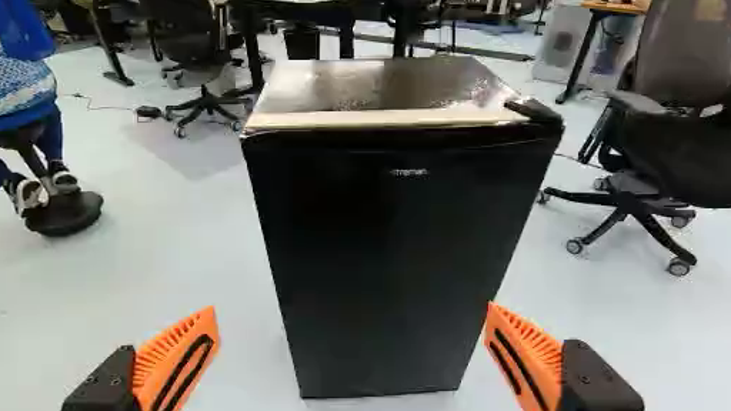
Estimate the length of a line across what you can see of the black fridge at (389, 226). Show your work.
Real span ≈ 44.7 cm
Edge pixels: (263, 231), (524, 221)
Span in pixels = √((524 − 263)² + (231 − 221)²) = 261 px
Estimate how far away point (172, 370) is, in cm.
13.7
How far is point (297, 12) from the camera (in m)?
1.940
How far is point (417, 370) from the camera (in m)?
0.899
